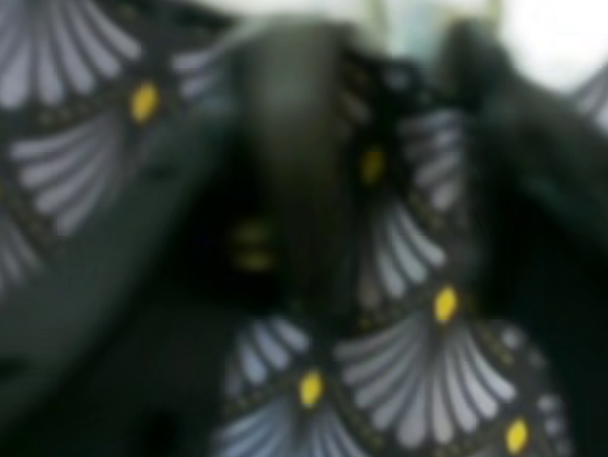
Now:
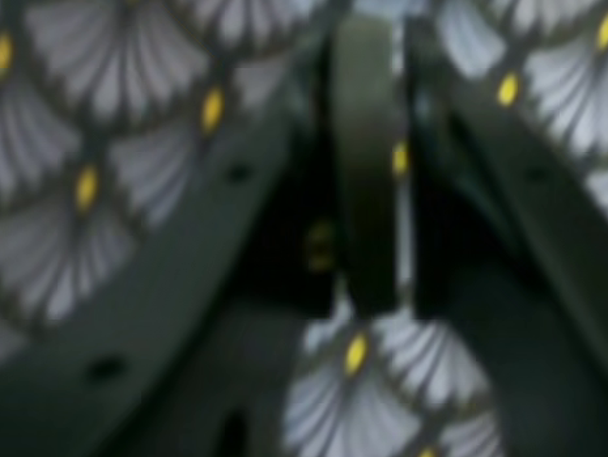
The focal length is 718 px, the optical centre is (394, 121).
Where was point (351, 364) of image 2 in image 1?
out of view
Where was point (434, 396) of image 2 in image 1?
out of view
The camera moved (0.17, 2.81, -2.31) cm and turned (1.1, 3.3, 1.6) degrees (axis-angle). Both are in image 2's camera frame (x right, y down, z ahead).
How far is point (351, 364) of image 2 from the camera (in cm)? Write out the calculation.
In image 1: out of view, so can't triangulate
Depth ≈ 14.9 cm
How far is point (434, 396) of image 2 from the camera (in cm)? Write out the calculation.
In image 1: out of view, so can't triangulate
Depth ≈ 15.3 cm
